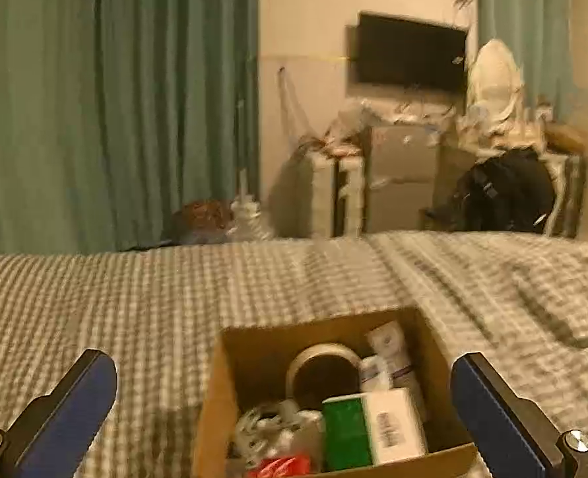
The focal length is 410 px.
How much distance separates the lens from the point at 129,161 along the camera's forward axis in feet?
7.392

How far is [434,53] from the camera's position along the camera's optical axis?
7.202 ft

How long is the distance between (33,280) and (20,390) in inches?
11.89

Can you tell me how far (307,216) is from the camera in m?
2.113

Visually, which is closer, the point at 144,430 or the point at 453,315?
the point at 144,430

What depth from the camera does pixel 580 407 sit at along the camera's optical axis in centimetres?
37.5

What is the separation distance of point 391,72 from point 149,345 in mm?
2182

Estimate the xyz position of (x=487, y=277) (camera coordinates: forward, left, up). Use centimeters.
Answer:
(63.0, -32.7, -6.5)

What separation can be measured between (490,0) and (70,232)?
281.5 cm

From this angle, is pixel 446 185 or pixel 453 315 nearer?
pixel 453 315

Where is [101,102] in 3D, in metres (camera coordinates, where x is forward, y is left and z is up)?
(2.058, 1.098, 0.785)

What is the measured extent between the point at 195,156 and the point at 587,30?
2895 millimetres

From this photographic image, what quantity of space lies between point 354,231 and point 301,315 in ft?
5.095

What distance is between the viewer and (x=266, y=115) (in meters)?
2.282

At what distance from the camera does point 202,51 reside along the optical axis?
2.176 metres

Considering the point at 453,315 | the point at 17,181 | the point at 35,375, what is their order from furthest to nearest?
the point at 17,181
the point at 453,315
the point at 35,375

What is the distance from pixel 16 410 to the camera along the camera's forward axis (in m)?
0.373

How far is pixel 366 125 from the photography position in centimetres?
208.2

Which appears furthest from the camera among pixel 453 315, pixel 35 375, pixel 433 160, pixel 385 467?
pixel 433 160

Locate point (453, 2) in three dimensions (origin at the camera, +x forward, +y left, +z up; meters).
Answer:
(2.153, -1.040, 1.513)

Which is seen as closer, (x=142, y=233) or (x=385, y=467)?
(x=385, y=467)

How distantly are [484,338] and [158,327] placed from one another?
1.533ft

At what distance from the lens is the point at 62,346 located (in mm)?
504
